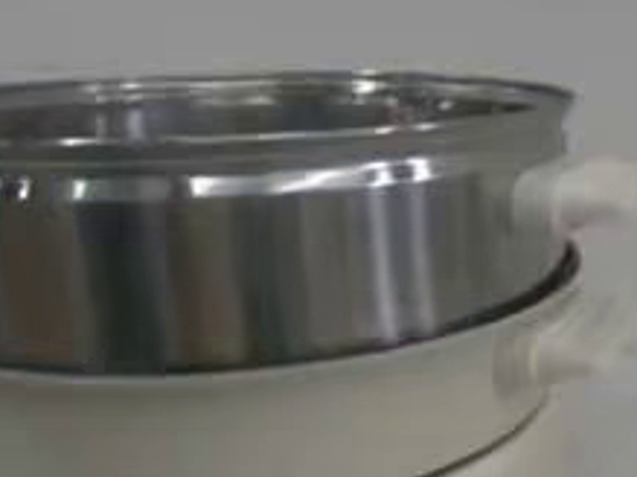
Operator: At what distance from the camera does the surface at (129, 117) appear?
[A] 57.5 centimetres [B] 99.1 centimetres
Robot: A
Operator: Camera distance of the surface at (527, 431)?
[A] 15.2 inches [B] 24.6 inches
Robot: A
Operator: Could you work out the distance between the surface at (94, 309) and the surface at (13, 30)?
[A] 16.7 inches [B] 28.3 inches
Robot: B
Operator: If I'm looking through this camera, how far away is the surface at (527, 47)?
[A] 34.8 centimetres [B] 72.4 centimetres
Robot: B
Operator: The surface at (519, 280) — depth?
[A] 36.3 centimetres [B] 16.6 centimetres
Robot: A
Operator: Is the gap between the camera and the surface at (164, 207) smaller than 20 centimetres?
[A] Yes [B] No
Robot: B
